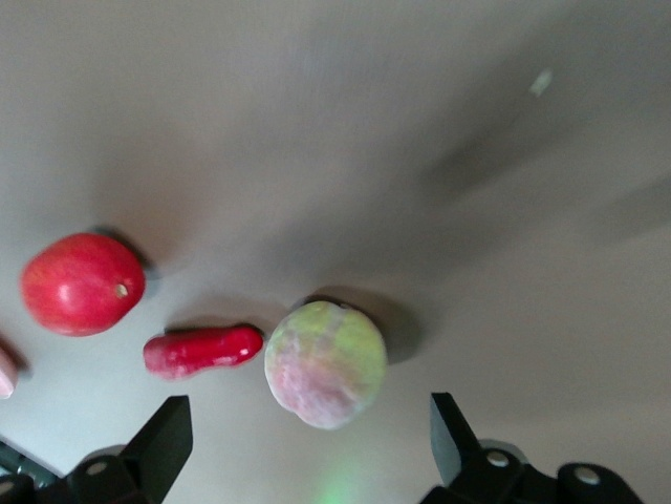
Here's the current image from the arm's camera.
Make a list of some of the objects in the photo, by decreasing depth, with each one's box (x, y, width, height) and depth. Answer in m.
red chili pepper: [144, 326, 119, 54], 0.321 m
red pomegranate: [20, 233, 126, 103], 0.266 m
green and pink mango: [265, 301, 122, 128], 0.240 m

